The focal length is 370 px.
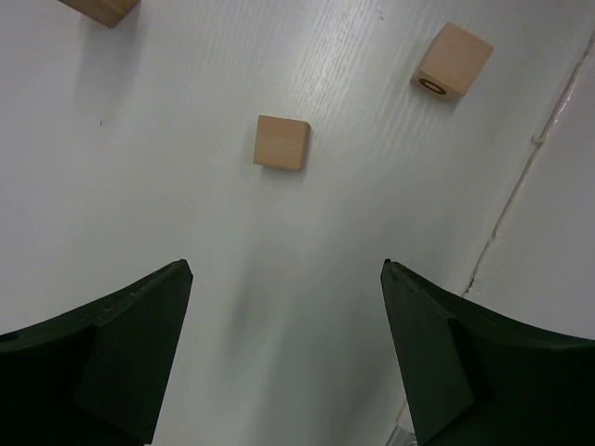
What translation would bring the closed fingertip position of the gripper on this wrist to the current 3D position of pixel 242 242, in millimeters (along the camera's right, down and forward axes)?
(-36, -5, 116)

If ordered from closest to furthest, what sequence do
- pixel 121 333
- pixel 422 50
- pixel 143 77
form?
pixel 121 333, pixel 422 50, pixel 143 77

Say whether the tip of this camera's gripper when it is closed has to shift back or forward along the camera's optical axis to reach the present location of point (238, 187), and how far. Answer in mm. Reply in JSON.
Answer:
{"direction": "forward", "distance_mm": 108}

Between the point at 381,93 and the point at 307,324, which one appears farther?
the point at 307,324

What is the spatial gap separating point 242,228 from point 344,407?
0.526 ft

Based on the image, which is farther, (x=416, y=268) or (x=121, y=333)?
(x=416, y=268)

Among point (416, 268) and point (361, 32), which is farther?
point (416, 268)

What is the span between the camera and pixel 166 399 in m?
0.298

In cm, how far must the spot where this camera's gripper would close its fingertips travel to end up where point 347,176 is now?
11.7

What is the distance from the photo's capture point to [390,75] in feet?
0.762

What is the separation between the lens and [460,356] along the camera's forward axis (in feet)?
0.259

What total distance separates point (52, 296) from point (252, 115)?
218 mm

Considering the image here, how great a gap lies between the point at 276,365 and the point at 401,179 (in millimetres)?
168

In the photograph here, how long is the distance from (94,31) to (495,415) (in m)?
0.303

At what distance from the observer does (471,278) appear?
0.821 ft

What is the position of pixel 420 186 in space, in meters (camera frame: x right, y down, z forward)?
(0.080, -0.025, 0.243)

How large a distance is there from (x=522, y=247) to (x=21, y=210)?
0.367m

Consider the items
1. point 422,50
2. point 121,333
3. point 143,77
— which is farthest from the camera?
point 143,77

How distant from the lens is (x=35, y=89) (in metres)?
0.259

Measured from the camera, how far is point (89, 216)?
27.4 centimetres

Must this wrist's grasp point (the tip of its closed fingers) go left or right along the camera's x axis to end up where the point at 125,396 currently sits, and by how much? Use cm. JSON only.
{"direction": "left", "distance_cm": 3.9}

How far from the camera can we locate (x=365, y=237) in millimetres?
254

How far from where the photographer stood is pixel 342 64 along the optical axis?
234 millimetres

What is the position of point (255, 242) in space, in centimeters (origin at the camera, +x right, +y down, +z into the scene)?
(-3.3, 1.4, 26.4)

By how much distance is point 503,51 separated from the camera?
22.2cm

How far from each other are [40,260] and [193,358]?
0.473ft

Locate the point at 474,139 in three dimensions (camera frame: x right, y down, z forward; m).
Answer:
(0.112, -0.054, 0.234)
